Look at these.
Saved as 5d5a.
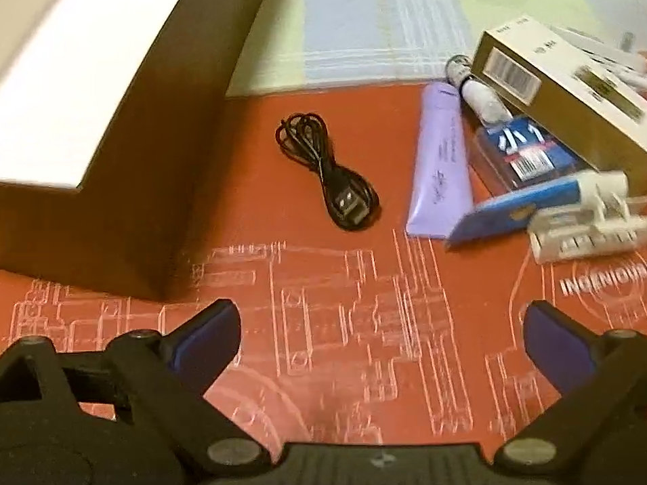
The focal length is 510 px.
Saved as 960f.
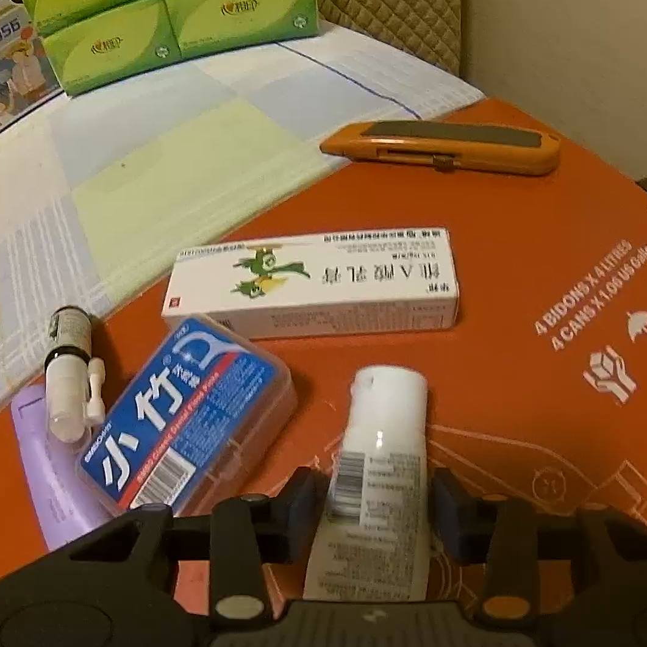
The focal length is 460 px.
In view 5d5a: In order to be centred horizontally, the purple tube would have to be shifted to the left.
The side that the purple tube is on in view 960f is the left.
